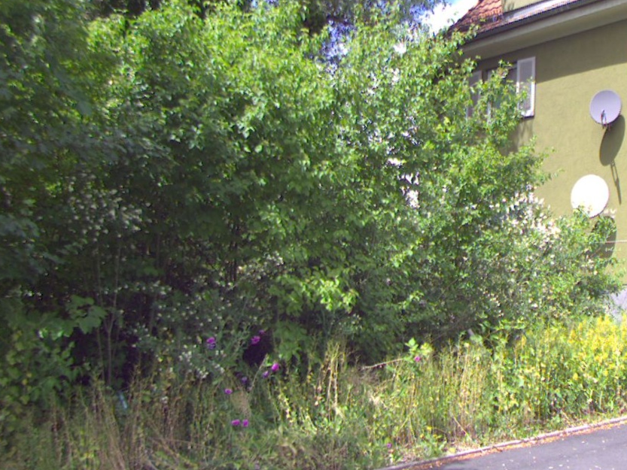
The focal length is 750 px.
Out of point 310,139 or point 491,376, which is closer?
point 310,139

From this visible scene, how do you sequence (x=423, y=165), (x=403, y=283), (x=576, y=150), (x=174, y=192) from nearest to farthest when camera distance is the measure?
(x=174, y=192)
(x=403, y=283)
(x=423, y=165)
(x=576, y=150)

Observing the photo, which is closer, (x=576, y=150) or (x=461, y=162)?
(x=461, y=162)

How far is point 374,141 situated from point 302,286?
1.53m

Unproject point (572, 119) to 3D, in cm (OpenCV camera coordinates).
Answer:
(547, -234, 1557)

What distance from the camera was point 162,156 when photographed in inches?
225

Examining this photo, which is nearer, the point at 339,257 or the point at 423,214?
the point at 339,257

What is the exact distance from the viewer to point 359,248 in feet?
24.8

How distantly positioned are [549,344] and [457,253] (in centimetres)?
168

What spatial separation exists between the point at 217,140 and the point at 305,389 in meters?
2.16

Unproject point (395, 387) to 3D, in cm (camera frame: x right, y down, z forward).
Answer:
(69, 124, 621)

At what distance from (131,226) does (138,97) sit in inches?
42.6

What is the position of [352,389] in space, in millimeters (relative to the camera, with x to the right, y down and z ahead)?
(346, 1306, 6482)

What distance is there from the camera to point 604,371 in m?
7.76

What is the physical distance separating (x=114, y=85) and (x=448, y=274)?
4388mm

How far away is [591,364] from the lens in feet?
25.6

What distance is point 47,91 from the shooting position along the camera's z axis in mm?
5395

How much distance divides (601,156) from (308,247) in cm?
1008

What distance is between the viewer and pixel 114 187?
553 centimetres

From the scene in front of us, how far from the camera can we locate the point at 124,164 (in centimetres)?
602

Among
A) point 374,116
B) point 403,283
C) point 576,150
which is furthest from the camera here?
point 576,150

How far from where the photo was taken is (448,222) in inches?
347

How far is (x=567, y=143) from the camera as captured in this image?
615 inches
